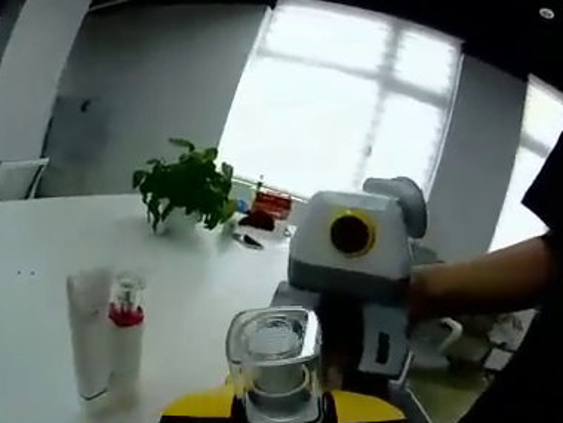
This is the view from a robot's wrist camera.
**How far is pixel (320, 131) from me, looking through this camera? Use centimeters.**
251.6 cm

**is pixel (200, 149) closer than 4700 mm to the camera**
yes

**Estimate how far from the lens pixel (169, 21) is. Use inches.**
106.5 in

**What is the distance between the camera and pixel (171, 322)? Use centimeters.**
54.2 cm

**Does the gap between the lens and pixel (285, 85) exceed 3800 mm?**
no

